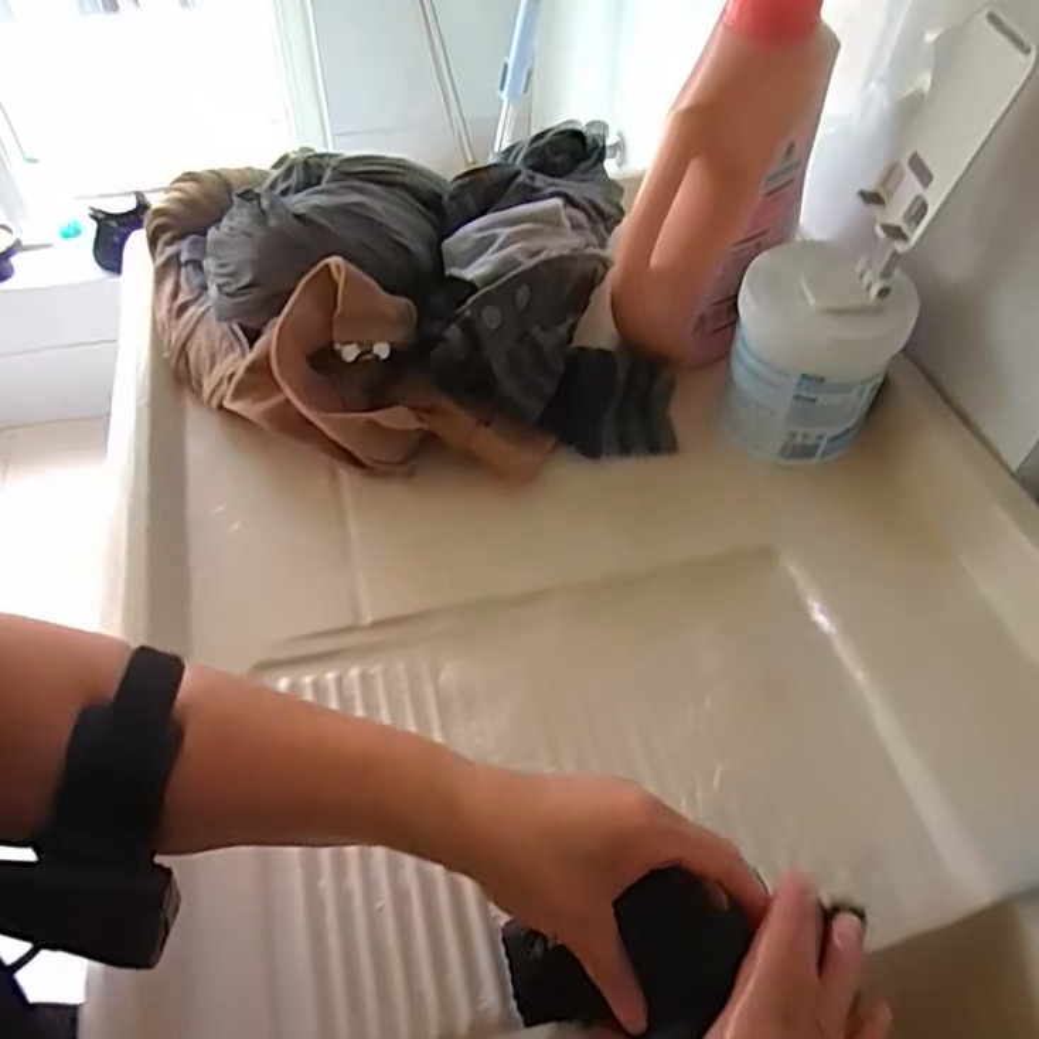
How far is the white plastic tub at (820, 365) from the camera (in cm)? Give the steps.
Endpoints: (815, 240), (815, 463)
True size ≈ 15.9 cm
Size in pixels = 463 − 240 = 223 px
Focal length ≈ 800 px
Depth = focal length × true size / size in pixels = 800 × 15.9 / 223 = 57.0 cm
